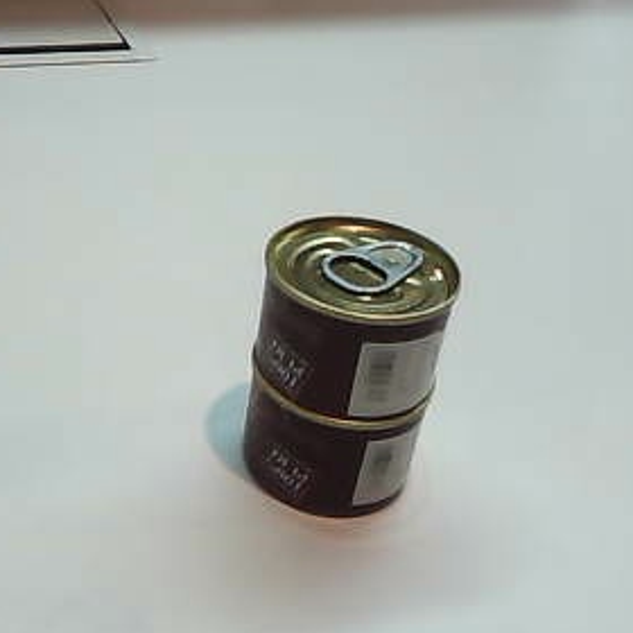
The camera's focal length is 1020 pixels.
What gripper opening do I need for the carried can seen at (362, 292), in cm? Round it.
5 centimetres
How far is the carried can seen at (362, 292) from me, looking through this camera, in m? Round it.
0.27 metres or so.
